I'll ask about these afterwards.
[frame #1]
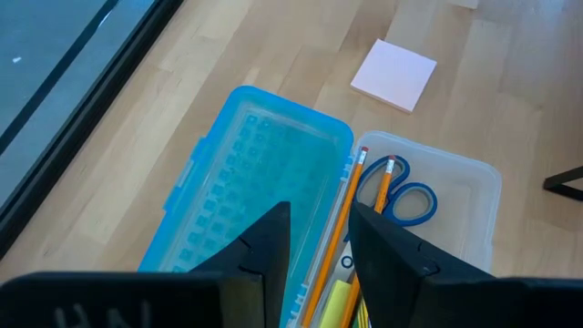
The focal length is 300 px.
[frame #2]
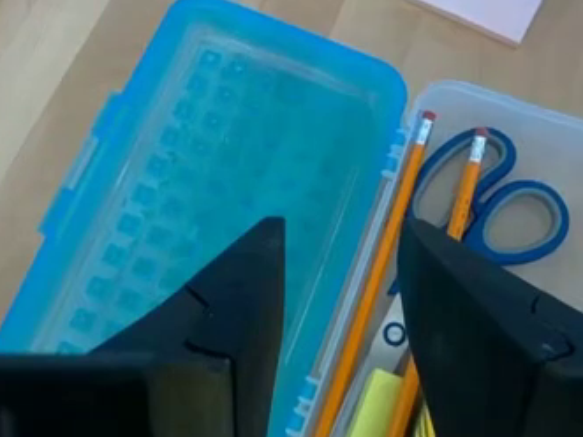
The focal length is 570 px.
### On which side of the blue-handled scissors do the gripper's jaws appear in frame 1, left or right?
Left

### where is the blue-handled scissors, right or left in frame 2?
Right

